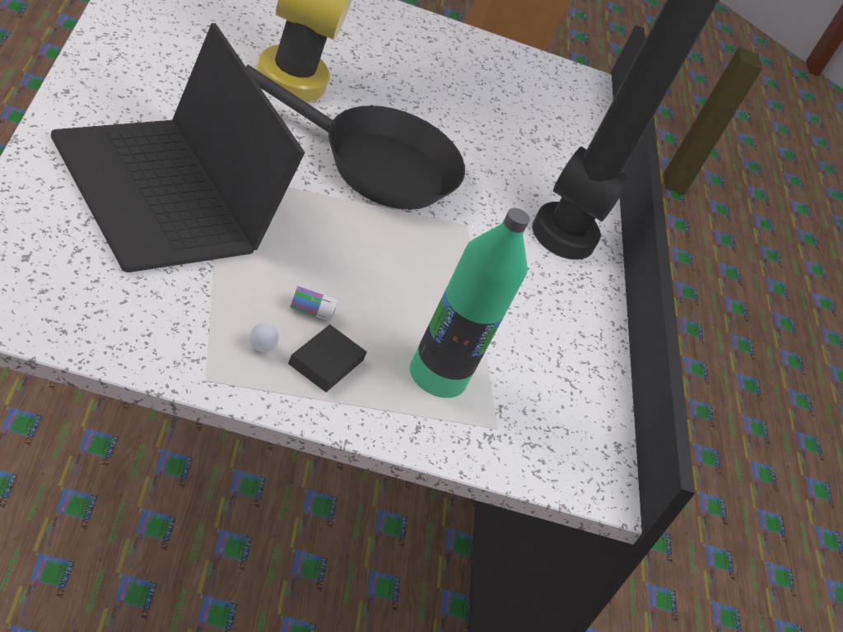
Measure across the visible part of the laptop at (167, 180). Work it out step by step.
Physical span ≈ 30.0 cm
Opposite edges: (99, 227), (274, 109)
Span in pixels = √((274 - 99)² + (227 - 109)²) = 211 px
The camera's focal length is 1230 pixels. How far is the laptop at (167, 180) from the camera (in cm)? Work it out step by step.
Depth = focal length · physical span / span in pixels = 1230 · 30.0 / 211 = 174.9 cm
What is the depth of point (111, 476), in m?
2.37
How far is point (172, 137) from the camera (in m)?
1.93
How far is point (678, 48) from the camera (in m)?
1.82
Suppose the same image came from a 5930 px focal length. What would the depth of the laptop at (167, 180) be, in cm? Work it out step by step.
Depth = focal length · physical span / span in pixels = 5930 · 30.0 / 211 = 843.1 cm
